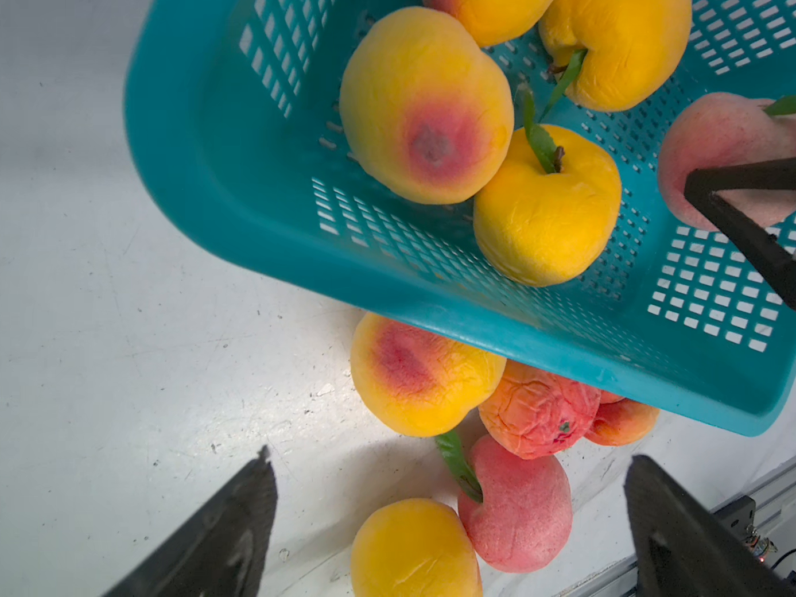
Which border of the image, left or right, is farther from the teal basket located at (670, 328)?
Left.
Once the photo is flipped left to right, which side of the frame holds the teal basket located at (670, 328), right or left?
Left.
Which wording, closer to or farther from, turns 'the peach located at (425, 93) is ___ the lens than the green leaf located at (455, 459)' into an incorrect statement?
Farther from.
A robot must reject the incorrect claim about distance to the camera. Which does it reject: the peach is nearer or the green leaf is nearer?
The green leaf is nearer.
